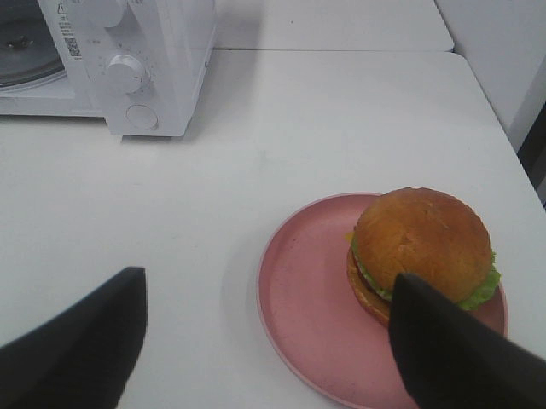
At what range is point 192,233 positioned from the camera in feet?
1.448

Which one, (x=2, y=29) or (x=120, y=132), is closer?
(x=120, y=132)

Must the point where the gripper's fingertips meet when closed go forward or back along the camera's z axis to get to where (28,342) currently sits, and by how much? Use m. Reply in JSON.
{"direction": "back", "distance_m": 0.044}

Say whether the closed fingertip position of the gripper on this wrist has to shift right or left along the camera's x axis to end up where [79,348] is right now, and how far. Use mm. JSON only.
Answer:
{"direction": "left", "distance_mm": 34}

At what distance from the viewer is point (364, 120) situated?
0.569 meters

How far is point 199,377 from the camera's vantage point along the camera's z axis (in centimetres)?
34.0

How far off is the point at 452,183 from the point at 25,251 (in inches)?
18.07

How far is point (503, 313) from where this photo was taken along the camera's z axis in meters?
0.347

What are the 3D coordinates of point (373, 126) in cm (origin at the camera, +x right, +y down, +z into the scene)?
(13.1, -8.2, 56.0)

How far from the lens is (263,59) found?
686 mm

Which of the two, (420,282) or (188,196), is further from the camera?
(188,196)

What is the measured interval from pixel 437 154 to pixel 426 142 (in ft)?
0.077

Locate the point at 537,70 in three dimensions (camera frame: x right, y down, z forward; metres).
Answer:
(0.305, -0.137, 0.498)

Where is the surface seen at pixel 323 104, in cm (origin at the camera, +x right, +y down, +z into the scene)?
(7.1, -11.8, 59.7)

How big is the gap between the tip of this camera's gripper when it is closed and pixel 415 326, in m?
0.038

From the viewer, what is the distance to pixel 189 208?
1.528 ft

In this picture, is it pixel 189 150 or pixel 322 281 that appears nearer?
pixel 322 281

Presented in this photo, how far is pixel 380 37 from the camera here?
72.3 cm

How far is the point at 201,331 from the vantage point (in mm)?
367

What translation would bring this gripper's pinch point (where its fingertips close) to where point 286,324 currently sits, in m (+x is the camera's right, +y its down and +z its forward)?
(0.011, 0.084, 0.243)

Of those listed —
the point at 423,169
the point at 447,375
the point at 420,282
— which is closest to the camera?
the point at 447,375

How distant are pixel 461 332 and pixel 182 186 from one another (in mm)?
429

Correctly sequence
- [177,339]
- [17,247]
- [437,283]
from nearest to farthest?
[437,283]
[177,339]
[17,247]

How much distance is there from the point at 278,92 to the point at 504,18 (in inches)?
12.37

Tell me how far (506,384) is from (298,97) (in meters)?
0.563

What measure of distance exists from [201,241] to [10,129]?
33.2 centimetres

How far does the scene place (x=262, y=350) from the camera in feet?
1.161
